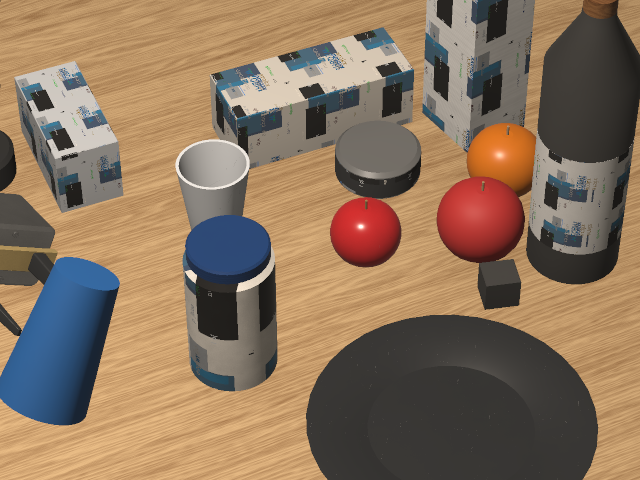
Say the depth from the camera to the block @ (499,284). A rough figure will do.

1.9 m

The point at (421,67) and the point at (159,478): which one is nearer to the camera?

the point at (159,478)

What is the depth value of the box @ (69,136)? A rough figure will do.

2.0 m

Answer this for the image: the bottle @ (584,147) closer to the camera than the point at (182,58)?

yes

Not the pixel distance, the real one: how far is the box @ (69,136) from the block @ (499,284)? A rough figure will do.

0.4 m

